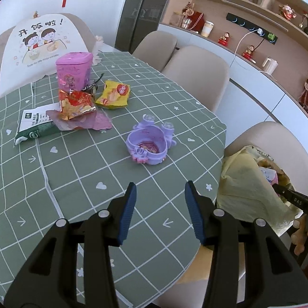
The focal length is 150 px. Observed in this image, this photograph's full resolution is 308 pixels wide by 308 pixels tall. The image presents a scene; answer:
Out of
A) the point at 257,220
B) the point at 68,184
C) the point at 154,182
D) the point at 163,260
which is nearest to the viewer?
the point at 257,220

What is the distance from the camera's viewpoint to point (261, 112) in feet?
2.478

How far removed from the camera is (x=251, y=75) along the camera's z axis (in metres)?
0.698

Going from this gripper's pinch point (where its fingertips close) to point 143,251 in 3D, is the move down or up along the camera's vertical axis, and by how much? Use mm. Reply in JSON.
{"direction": "down", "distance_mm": 94}

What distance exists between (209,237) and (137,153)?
0.162 meters

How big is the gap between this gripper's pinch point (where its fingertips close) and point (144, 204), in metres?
0.080

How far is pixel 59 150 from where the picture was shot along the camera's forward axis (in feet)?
0.684

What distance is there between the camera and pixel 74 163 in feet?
0.672

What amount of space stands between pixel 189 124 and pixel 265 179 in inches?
8.41

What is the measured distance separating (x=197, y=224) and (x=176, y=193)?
14.4cm

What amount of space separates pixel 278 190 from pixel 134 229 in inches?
12.09

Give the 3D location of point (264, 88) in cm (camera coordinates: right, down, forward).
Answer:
(71.1, -41.9, 66.3)

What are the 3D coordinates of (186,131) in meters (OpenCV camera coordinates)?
(0.073, -0.049, 0.316)

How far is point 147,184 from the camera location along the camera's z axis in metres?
0.218

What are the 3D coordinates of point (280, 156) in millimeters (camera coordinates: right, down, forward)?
(376, 10, 313)

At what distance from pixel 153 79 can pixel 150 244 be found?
0.458 metres

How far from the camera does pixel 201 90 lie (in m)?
0.846

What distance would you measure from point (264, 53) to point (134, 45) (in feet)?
4.599

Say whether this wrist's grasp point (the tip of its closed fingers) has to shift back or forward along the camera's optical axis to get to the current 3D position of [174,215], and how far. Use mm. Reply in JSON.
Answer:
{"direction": "forward", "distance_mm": 68}

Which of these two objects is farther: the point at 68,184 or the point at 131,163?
the point at 131,163

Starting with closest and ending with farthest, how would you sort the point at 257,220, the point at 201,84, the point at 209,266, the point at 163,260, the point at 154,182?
the point at 257,220, the point at 163,260, the point at 154,182, the point at 209,266, the point at 201,84

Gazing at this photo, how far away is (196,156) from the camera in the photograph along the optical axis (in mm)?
278

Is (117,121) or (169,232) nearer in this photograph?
(169,232)

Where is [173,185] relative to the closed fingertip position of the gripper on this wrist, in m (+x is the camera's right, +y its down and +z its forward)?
(0.026, 0.018, 0.097)

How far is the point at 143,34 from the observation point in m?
1.210

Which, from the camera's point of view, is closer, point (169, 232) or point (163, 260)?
point (163, 260)

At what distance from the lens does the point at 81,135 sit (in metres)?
0.238
